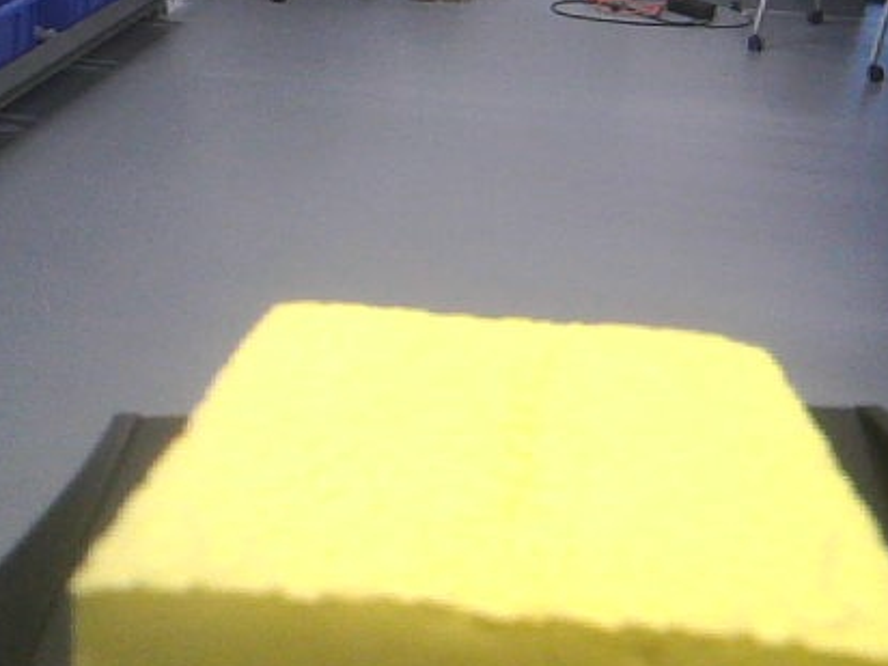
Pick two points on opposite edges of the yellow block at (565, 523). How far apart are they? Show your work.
Actual span ≈ 5.9 cm
Edge pixels: (113, 523), (876, 523)
Span in pixels = 876 - 113 = 763 px
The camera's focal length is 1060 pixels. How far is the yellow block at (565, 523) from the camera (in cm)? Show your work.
Distance from the camera = focal length × actual span / span in pixels = 1060 × 5.9 / 763 = 8.2 cm
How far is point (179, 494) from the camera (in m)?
0.08
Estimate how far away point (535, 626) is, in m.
0.07
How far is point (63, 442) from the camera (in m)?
1.60
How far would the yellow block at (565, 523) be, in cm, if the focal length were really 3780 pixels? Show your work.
Distance from the camera = focal length × actual span / span in pixels = 3780 × 5.9 / 763 = 29.2 cm
